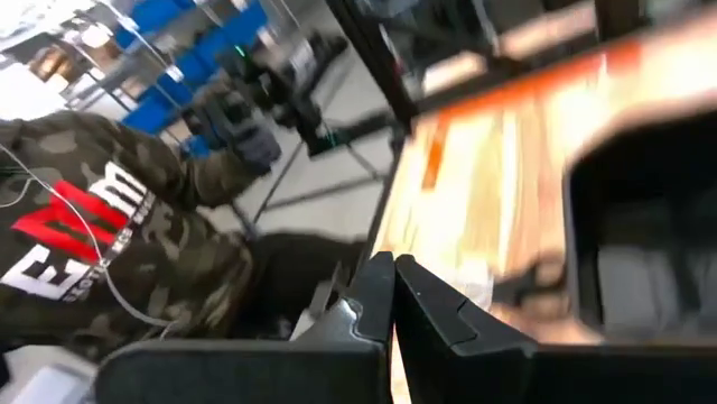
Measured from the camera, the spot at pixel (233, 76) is 755 mm away.
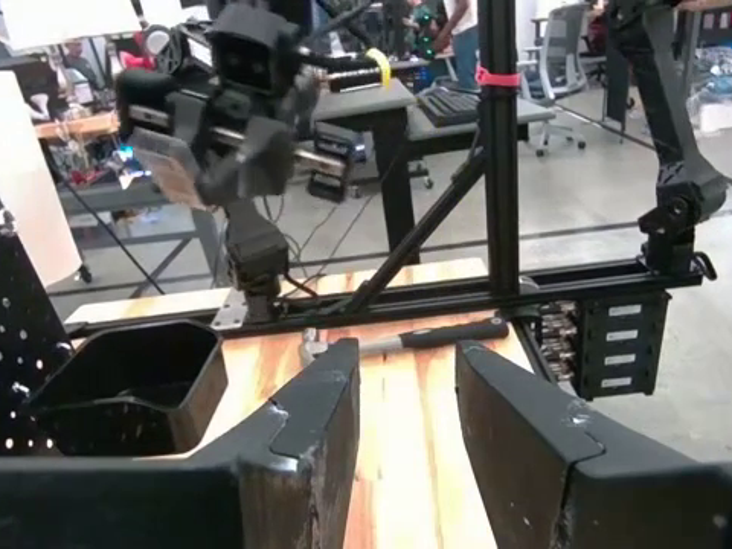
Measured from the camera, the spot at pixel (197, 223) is 2349 mm away.
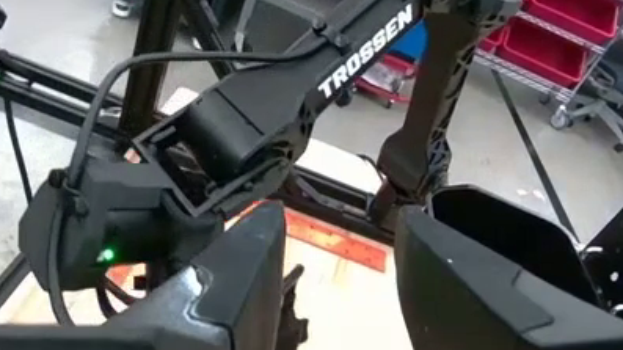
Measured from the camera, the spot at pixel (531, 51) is 3282 mm away.
